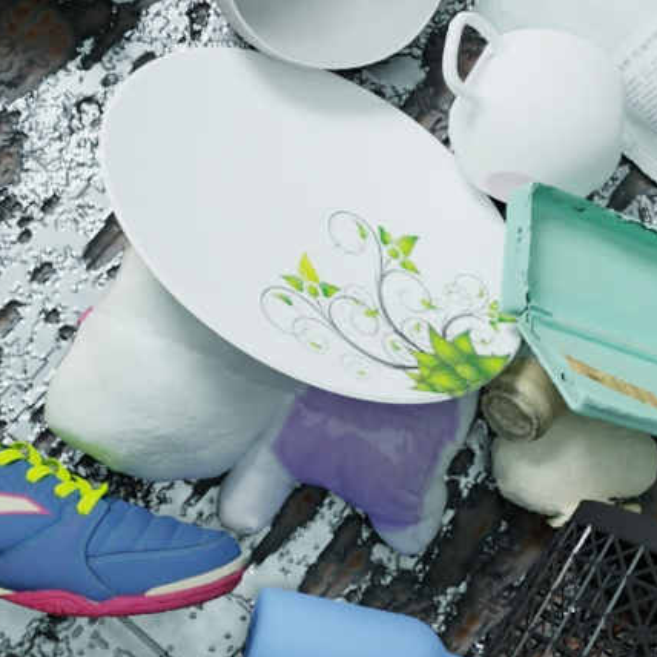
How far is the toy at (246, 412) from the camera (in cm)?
69.8
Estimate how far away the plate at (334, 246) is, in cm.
69.0
